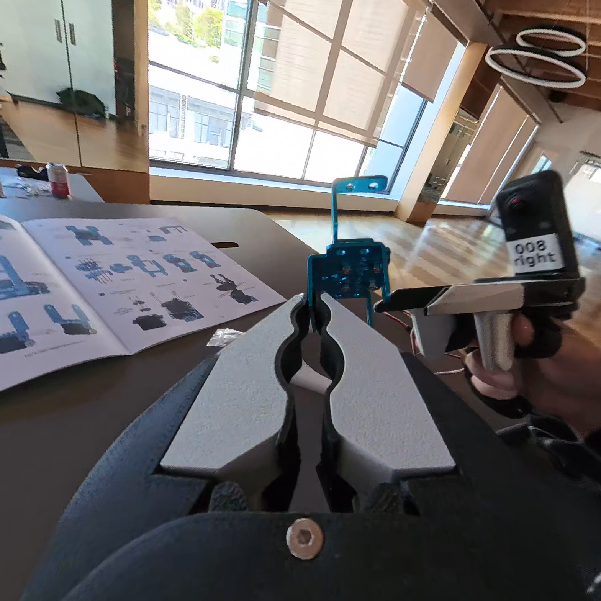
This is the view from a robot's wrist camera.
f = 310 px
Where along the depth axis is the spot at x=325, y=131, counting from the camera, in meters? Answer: Approx. 4.557 meters
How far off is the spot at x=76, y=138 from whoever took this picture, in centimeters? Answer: Approx. 238.4 centimeters
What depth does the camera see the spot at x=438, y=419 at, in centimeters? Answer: Approx. 7.1 centimeters
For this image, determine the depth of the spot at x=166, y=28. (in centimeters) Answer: Approx. 291.0 centimeters
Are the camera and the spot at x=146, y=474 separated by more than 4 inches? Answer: No
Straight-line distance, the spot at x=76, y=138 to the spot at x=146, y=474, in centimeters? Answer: Approx. 302.9 centimeters
